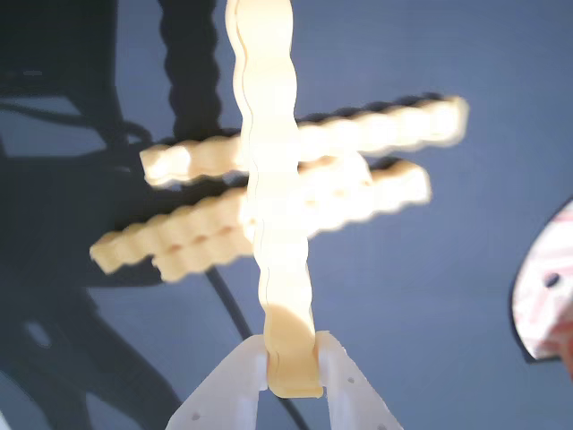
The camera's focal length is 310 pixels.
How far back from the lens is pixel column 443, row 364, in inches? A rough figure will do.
around 7 in
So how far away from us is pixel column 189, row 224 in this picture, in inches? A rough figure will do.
around 4 in
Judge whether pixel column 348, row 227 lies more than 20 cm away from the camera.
no
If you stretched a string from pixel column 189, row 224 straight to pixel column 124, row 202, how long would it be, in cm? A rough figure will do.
around 3 cm
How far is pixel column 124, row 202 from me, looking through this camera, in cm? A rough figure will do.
around 12 cm
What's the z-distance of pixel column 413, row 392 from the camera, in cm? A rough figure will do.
around 17 cm
